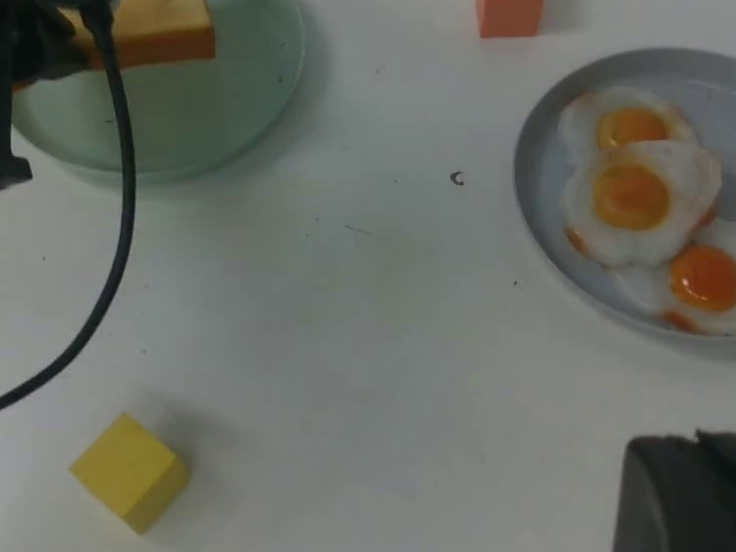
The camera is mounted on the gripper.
### Does the yellow cube have a width larger than 100 mm? Reply YES or NO.
NO

